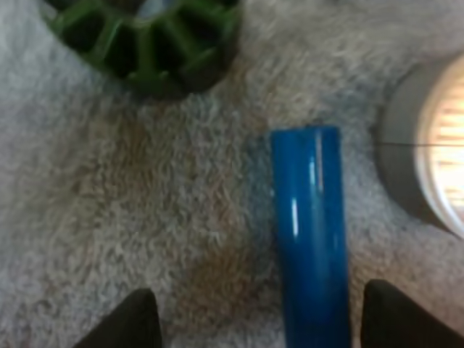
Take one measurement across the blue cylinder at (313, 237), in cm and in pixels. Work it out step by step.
True size: about 1.7 cm
Edge pixels: (277, 240), (344, 236)
Size in pixels = sqrt((344 - 277)^2 + (240 - 236)^2) = 67 px
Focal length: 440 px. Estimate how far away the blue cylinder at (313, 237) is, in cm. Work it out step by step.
Depth = focal length * true size / size in pixels = 440 * 1.7 / 67 = 11.2 cm
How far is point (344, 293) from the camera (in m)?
0.108
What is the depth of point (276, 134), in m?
0.107
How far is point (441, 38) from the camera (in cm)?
11.9
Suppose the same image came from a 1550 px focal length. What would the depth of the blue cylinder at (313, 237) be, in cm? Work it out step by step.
Depth = focal length * true size / size in pixels = 1550 * 1.7 / 67 = 39.3 cm
